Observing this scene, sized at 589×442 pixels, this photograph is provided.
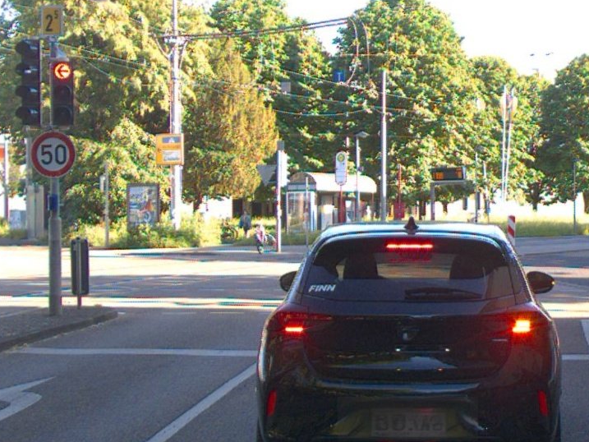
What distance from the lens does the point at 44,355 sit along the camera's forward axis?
14.3 meters

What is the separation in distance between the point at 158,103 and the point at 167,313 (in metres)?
47.2

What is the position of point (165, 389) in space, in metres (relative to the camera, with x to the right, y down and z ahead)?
(-1.10, 1.39, 11.70)

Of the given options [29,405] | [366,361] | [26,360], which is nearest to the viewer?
[366,361]

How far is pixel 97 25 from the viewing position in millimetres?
59285

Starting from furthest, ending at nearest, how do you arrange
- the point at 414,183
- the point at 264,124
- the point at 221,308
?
the point at 414,183, the point at 264,124, the point at 221,308

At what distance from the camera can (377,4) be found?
7544cm

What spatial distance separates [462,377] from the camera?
22.5 ft

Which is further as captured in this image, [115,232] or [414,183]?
[414,183]

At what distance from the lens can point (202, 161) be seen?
6329 cm

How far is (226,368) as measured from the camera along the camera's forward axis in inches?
515

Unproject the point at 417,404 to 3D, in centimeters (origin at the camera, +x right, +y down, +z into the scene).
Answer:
(64, 91, 686)

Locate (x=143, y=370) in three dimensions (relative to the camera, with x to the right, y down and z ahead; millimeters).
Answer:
(-1417, 1348, 12880)

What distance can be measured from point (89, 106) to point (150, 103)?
2677 mm

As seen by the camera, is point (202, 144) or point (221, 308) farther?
point (202, 144)

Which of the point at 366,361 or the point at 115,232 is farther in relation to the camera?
the point at 115,232

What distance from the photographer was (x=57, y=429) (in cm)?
954

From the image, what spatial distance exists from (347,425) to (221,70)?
58.0m

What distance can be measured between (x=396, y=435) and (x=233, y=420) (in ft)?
10.4

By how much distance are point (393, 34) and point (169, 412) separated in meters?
64.4

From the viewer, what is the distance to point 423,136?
250 ft

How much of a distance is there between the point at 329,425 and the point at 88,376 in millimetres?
5767

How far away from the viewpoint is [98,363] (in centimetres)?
1337
